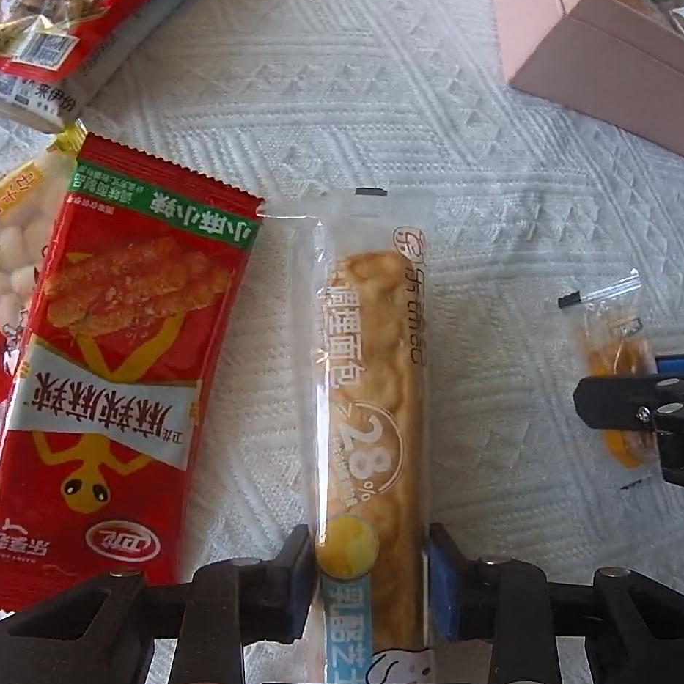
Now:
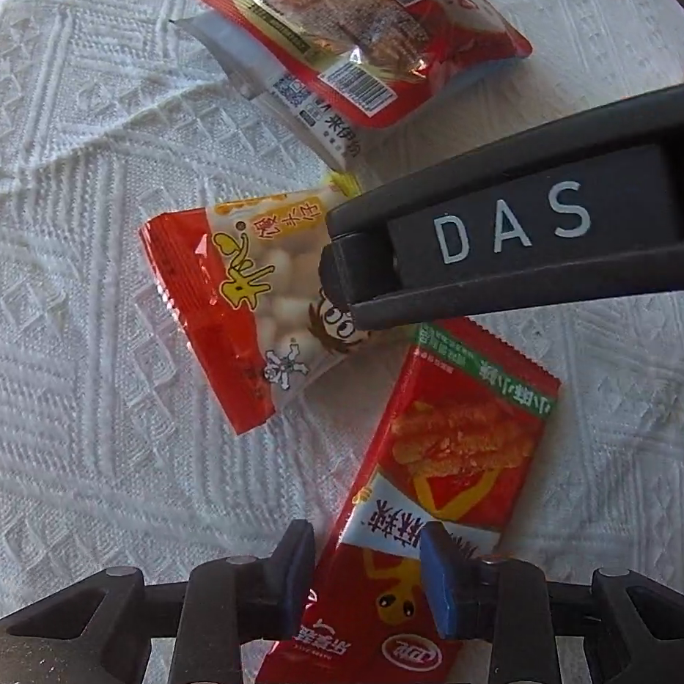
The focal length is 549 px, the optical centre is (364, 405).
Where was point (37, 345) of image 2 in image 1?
out of view
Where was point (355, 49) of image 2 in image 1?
[39, 18]
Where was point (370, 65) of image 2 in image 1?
[53, 25]
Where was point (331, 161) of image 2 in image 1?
[49, 126]
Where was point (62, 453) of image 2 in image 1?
out of view
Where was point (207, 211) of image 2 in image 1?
out of view
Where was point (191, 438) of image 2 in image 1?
out of view
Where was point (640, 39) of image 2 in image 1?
out of view
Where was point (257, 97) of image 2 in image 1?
out of view
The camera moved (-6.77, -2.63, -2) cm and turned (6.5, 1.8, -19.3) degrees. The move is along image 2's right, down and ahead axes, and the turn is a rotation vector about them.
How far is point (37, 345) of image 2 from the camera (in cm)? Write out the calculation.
In image 1: out of view, so can't triangulate
Depth by eye ≈ 14.8 cm
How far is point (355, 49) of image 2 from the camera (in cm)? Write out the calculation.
In image 1: (39, 18)
Lens distortion: too large to triangulate
Depth by eye ≈ 16.7 cm
